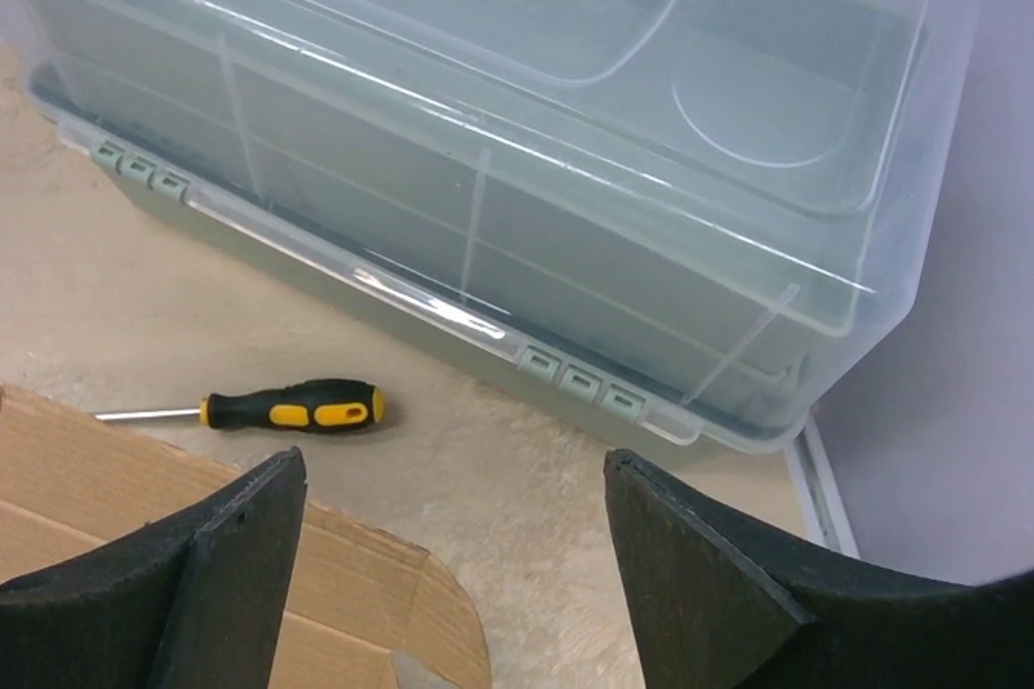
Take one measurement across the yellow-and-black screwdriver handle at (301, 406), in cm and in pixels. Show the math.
Actual span: about 10.4 cm
Edge pixels: (200, 406), (383, 406)
Span in pixels = 383 - 200 = 183 px
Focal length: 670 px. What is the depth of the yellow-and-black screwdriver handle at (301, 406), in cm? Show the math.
Depth = focal length * actual span / span in pixels = 670 * 10.4 / 183 = 38.1 cm
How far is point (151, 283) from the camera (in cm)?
42.8
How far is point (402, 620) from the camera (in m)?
0.242
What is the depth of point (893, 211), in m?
0.224
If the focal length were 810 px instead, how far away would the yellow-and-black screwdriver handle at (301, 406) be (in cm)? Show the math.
Depth = focal length * actual span / span in pixels = 810 * 10.4 / 183 = 46.0 cm
